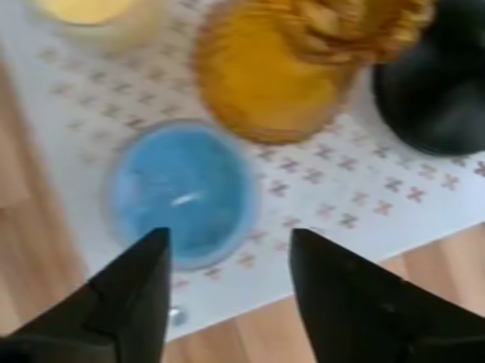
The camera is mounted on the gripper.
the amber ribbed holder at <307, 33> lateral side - right
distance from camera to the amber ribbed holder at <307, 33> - 10 cm
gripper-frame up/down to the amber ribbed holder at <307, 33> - up 5 cm
